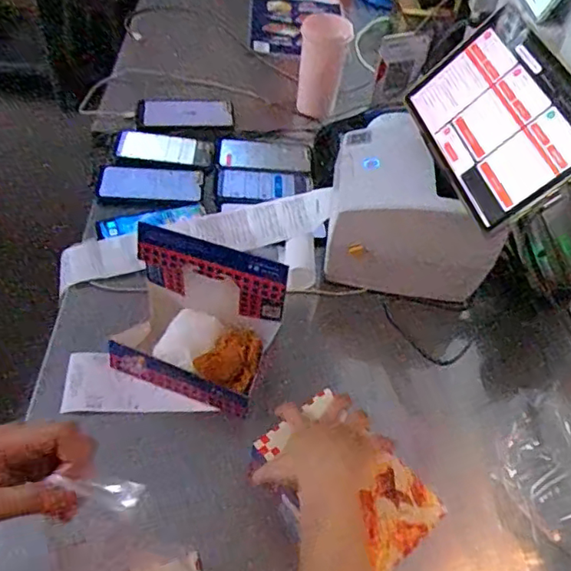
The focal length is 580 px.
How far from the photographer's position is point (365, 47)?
127.7 cm

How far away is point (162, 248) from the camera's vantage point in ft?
2.080

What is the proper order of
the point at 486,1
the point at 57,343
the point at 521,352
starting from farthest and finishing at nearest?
1. the point at 486,1
2. the point at 521,352
3. the point at 57,343

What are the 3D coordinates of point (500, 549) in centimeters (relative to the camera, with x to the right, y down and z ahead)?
(22.4, 27.5, 60.1)

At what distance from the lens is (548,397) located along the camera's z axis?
0.683 m

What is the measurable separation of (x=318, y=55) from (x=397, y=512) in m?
0.791

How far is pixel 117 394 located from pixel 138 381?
0.027 meters

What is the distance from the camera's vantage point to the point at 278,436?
1.927ft

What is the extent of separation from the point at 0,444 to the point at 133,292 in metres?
0.422

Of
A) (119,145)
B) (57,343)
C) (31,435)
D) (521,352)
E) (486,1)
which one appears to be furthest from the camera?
(486,1)

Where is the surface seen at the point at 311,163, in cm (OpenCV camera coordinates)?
(4.3, -20.3, 95.2)

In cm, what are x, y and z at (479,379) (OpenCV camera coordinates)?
(28.0, 13.6, 83.0)

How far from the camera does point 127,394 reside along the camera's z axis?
2.176 feet

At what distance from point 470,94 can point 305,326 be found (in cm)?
37.8

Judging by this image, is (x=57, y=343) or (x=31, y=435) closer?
(x=31, y=435)

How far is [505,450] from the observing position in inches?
25.46

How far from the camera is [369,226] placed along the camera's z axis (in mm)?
728

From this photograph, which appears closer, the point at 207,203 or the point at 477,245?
the point at 477,245

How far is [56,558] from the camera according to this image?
1.624 feet

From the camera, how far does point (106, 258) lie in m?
0.795

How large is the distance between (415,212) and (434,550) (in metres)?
0.381

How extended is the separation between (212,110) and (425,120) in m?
0.442
